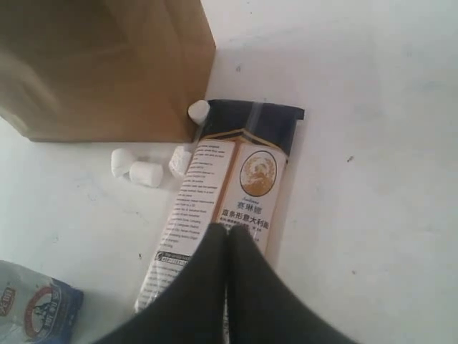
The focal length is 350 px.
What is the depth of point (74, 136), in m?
0.396
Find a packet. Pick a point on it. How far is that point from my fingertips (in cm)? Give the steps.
Where the fingertips would meet: at (226, 251), depth ~ 12.0 cm
Packet: at (230, 189), depth ~ 29.8 cm
Ahead = object depth - fingertip depth = 29.8 - 12.0 = 17.8 cm
Right of the fingertips ~ 0.2 cm
Down from the fingertips ~ -0.5 cm
Distance = sqrt(ahead**2 + right**2 + down**2) = sqrt(17.8**2 + 0.2**2 + (-0.5)**2) = 17.8 cm
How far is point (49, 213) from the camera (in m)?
0.368
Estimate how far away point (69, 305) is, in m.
0.289
